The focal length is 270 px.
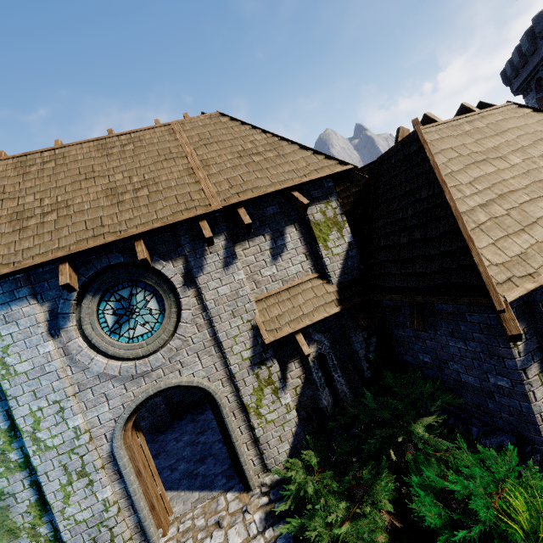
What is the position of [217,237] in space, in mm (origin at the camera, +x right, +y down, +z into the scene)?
(-1184, -737, 5969)

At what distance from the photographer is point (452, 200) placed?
4.60m

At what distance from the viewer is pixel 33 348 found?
5031mm

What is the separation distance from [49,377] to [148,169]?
4751mm

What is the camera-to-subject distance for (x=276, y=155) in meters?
6.79

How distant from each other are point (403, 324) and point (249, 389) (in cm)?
384

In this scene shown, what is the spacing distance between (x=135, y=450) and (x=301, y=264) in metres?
5.29

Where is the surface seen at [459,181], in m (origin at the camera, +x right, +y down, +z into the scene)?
(3.41, -1.64, 4.93)

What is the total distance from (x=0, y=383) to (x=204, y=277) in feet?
13.2

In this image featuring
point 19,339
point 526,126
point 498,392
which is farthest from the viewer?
point 526,126

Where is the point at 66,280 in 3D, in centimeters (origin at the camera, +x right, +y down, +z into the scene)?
(-361, 16, 478)

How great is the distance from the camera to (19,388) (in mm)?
4941

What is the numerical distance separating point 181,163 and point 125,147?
5.35ft

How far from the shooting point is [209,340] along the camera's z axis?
19.3 feet

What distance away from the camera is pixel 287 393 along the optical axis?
20.1 feet

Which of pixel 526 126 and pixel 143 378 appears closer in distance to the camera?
pixel 143 378

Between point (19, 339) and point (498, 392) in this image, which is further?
point (19, 339)

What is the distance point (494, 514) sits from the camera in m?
3.56

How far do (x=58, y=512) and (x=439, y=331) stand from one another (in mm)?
7940

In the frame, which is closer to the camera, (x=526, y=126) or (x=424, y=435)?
(x=424, y=435)

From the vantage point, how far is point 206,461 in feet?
24.3

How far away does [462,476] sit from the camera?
436 cm

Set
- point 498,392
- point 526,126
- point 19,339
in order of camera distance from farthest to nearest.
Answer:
point 526,126 > point 19,339 > point 498,392
